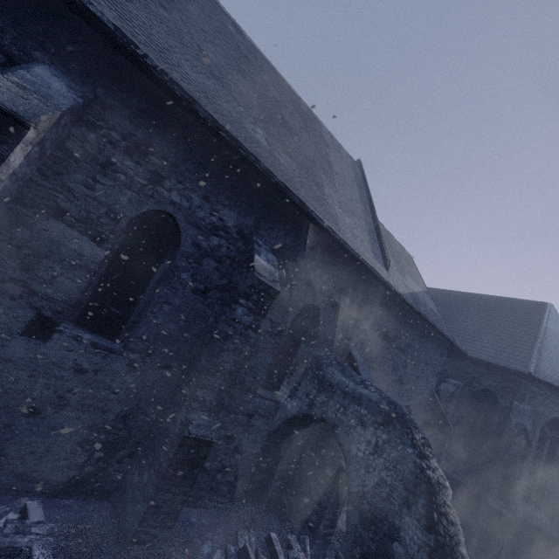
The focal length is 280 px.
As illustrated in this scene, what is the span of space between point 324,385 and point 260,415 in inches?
72.1

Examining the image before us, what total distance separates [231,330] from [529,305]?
1781 centimetres

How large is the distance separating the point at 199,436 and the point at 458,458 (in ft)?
44.0

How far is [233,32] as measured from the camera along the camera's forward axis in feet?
30.3

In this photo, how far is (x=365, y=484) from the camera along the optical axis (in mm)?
4641

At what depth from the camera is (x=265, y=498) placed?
7.13 metres

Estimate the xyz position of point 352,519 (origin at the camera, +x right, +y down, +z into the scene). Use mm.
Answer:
(1176, 3867, 4508)

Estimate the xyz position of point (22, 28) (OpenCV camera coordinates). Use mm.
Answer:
(-3786, -3696, 4113)

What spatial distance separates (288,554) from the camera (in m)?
5.48

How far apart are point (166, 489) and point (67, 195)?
16.4 ft

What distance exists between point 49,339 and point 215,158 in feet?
14.6

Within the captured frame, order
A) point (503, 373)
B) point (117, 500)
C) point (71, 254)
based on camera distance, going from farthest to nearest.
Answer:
point (503, 373) > point (117, 500) > point (71, 254)

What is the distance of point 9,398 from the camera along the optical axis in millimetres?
4391

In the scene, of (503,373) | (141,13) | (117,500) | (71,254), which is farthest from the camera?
(503,373)

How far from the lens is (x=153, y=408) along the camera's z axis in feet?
18.3

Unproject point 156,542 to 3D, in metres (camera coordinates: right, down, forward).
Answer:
(-1.94, 4.16, 4.41)

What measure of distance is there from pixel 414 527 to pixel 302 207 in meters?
5.91

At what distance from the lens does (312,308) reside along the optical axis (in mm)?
8008

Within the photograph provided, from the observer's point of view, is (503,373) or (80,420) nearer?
(80,420)

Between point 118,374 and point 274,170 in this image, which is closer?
point 118,374

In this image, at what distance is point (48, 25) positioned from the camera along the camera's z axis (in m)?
4.26

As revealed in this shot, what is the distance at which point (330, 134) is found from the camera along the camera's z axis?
12.5m

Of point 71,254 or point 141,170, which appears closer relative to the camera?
point 71,254
